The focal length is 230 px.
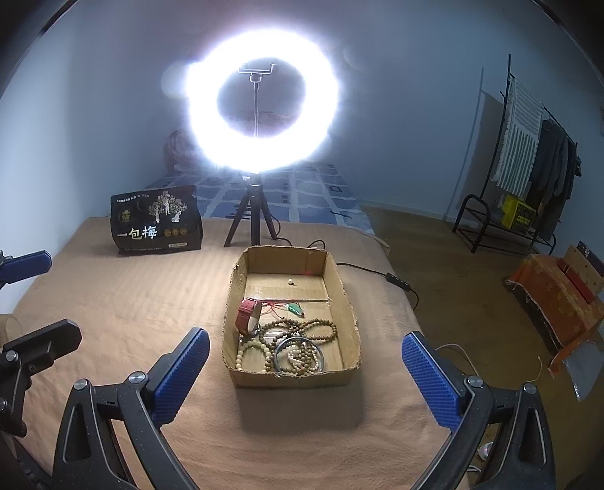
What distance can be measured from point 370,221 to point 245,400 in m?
1.567

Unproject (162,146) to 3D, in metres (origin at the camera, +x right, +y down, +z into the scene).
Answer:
(-0.770, -0.630, 0.980)

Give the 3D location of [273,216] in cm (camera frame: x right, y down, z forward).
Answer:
(-9.3, -14.0, 70.1)

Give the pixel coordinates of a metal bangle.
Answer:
[299,356]

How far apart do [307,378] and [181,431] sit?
0.604 ft

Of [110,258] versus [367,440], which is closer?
[367,440]

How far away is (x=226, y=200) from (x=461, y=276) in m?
1.336

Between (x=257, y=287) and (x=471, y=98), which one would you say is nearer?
(x=257, y=287)

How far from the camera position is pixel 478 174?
1.604m

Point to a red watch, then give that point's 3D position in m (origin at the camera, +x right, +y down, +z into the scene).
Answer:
[248,317], at (-0.078, 0.078, 0.317)

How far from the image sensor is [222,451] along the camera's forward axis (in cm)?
19.8

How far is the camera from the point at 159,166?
0.995 metres

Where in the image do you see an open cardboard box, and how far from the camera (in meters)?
(294,379), 0.251 meters

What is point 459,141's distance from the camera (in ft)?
4.776

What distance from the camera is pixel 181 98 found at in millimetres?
990

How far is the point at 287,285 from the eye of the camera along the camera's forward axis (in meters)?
0.452

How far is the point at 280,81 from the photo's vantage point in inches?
12.36

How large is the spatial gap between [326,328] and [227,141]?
0.392m

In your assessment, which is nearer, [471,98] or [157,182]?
[157,182]

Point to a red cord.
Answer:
(271, 304)

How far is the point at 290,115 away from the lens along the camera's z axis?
35.4 cm
